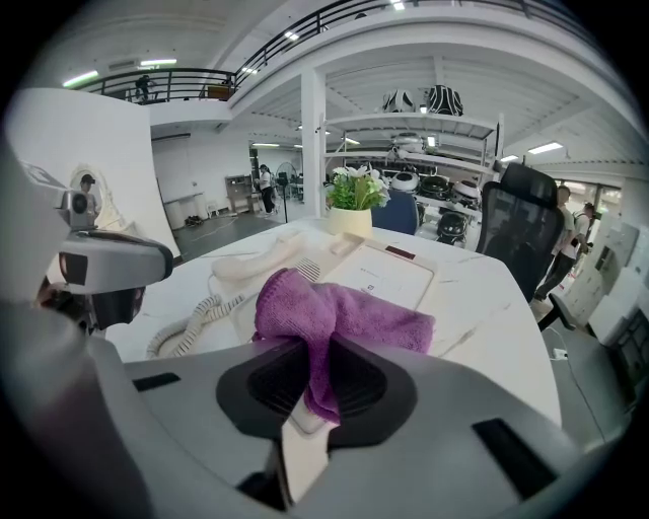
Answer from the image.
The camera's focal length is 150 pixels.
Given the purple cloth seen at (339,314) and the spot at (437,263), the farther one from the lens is the spot at (437,263).
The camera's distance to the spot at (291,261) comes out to 310 mm.
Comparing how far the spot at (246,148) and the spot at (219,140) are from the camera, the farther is the spot at (246,148).
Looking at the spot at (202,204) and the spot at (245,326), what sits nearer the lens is the spot at (245,326).
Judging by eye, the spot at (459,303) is 191 mm from the camera.
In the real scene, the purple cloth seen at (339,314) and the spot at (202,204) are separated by 5046 mm, point to point.
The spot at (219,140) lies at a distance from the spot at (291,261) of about 5473 mm.
